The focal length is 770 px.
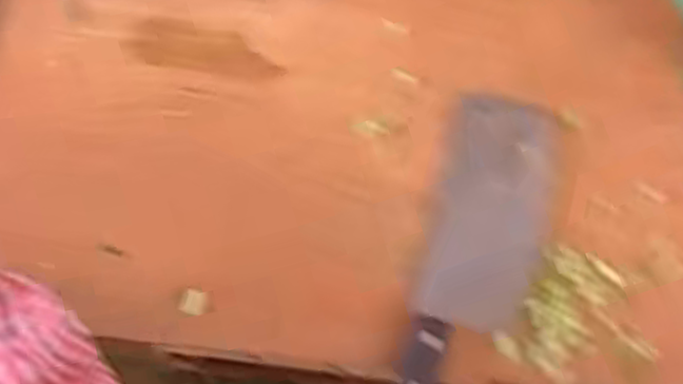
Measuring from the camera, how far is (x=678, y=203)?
21.51 inches

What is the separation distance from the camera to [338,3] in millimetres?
612

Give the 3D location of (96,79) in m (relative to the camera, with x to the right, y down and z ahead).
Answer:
(-0.190, -0.087, 0.589)

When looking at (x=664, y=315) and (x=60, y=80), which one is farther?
(x=60, y=80)

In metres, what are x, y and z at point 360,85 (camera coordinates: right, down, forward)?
(0.015, -0.081, 0.584)

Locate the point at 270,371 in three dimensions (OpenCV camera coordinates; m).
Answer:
(-0.068, 0.171, 0.745)

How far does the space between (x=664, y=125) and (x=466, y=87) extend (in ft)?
0.48

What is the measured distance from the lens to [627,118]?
0.58m

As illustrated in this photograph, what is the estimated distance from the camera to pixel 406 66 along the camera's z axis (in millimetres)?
589

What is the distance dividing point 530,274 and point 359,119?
163mm

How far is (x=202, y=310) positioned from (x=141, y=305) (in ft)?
0.14

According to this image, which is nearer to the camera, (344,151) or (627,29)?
(344,151)

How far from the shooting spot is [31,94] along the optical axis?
1.909 ft

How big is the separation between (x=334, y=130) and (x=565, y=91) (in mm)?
174

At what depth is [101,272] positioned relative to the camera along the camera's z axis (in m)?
0.53

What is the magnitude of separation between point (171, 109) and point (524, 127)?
0.27m

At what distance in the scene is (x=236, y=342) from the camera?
1.700ft

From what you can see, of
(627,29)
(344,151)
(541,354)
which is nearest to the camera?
(541,354)

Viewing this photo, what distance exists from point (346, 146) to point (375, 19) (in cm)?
11.3

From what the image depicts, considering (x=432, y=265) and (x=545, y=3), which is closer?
(x=432, y=265)

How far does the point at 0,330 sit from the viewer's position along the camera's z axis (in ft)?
0.91

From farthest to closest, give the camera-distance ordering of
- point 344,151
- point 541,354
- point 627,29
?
point 627,29 → point 344,151 → point 541,354

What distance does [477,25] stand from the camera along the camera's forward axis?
0.60m
